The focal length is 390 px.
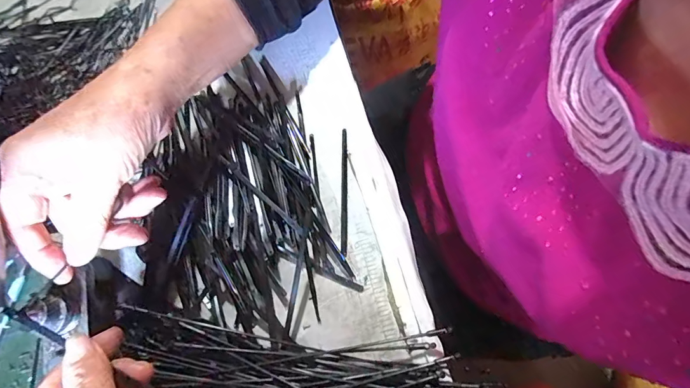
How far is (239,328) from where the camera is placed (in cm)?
26.5

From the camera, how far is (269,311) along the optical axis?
0.26 metres

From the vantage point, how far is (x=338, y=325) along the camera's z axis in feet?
0.86

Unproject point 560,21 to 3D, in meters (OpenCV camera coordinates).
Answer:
(0.108, -0.086, 0.193)

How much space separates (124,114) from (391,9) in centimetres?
48.9

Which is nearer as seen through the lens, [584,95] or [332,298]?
[584,95]

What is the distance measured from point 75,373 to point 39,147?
0.12m

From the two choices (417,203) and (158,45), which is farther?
(417,203)

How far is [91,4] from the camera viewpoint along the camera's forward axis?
366 mm

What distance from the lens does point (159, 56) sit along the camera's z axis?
22.5 centimetres

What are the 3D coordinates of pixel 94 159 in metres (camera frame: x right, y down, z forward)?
(-0.137, -0.019, 0.211)

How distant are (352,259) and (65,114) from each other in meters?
0.19

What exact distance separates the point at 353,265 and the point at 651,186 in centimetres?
17.5

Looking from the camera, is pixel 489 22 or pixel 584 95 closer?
pixel 584 95

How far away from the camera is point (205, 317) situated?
267mm

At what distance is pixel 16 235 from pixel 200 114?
0.494 feet

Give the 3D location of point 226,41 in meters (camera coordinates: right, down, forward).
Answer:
(-0.080, -0.103, 0.260)

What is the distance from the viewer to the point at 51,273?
0.731 ft

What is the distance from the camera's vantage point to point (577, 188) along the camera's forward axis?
209 mm

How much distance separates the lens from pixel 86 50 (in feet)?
1.12

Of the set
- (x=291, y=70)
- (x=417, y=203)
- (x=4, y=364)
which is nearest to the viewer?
(x=4, y=364)

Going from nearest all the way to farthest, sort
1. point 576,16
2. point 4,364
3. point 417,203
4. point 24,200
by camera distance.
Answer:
point 576,16 → point 24,200 → point 4,364 → point 417,203

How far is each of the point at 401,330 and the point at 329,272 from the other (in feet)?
0.20
